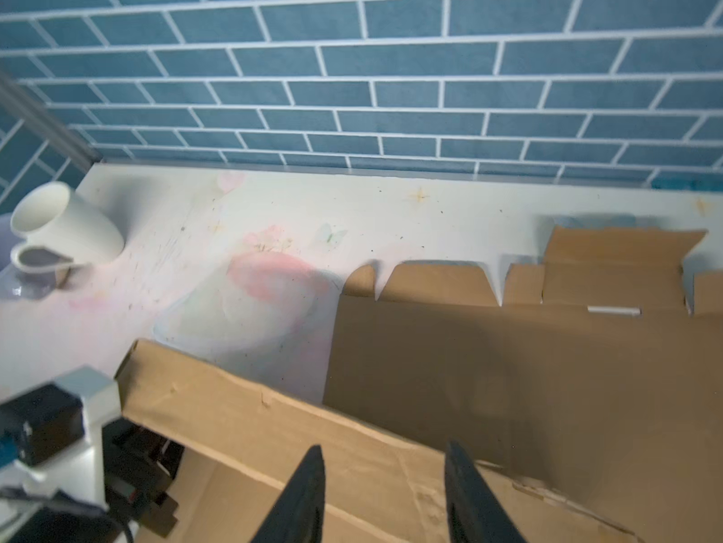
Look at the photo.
What's nearer the camera in this picture, point (395, 126) or point (112, 510)? Use a full sentence. Looking at point (395, 126) and point (112, 510), the camera sits closer to point (112, 510).
the depth at point (164, 276) in cm? Use a full sentence. Point (164, 276) appears at a camera distance of 49.3 cm.
From this vantage point, how far off is point (642, 55) in cm? Use a full sentence. The range from the camera to point (642, 55) is 31.8 cm.
Distance from camera to point (465, 373): does it exceed 10 cm? yes
does point (718, 264) sit further than 60 cm away from the lens no
Distance of point (650, 488) from the lens in cm? Use a full sentence. From the lens, point (650, 488) is about 26.8 cm away.
